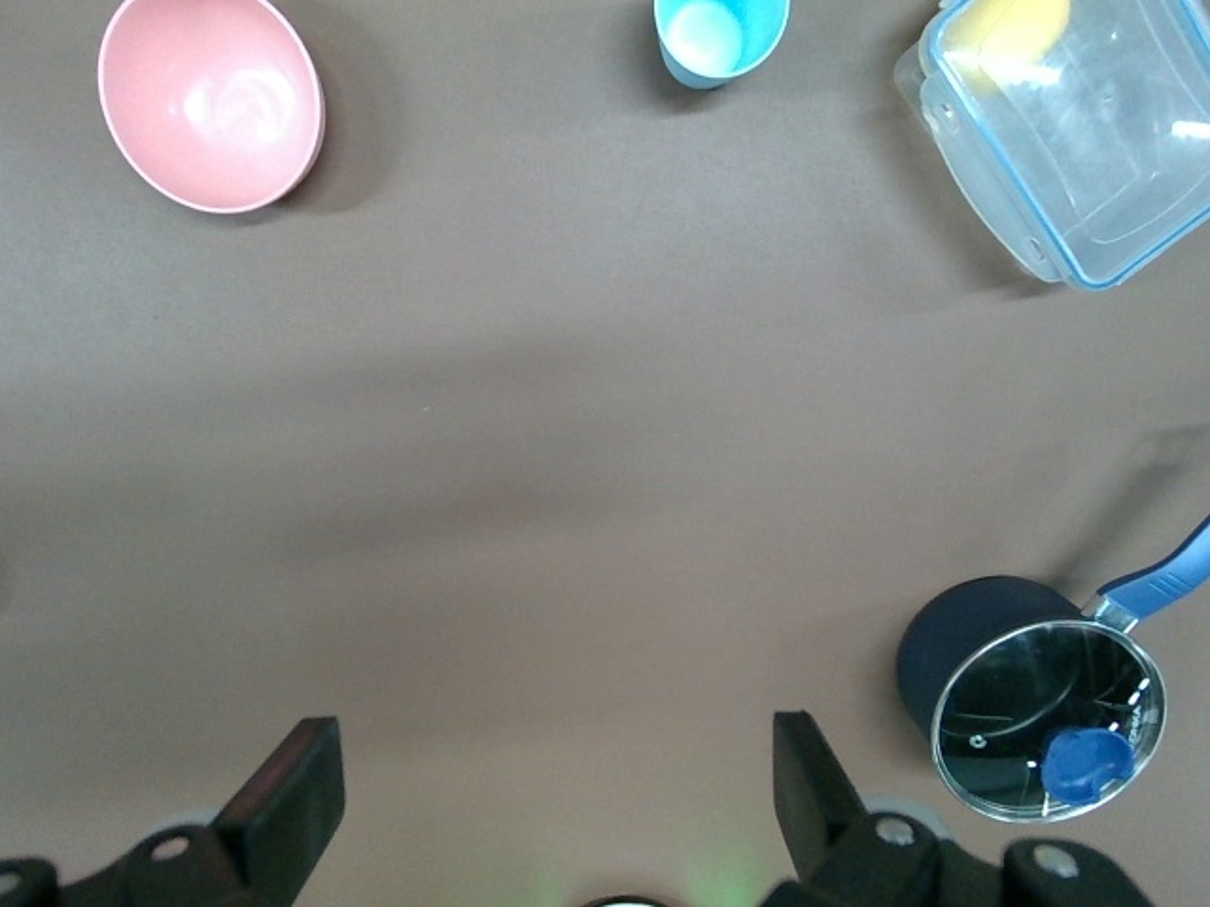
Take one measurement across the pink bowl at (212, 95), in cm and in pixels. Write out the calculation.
Real size ≈ 13.1 cm
Opposite edges: (103, 106), (322, 106)
Size in pixels = 322 - 103 = 219 px
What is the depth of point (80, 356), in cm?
54.3
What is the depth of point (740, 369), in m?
0.550
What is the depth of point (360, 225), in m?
0.520
